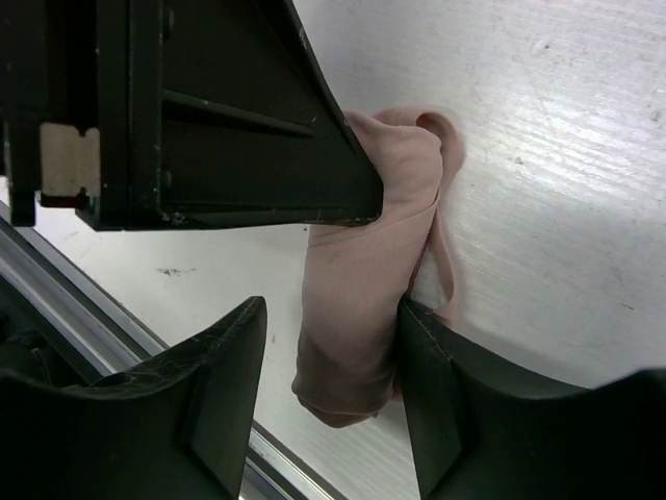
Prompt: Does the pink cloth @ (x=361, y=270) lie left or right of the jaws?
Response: Going by the photo, right.

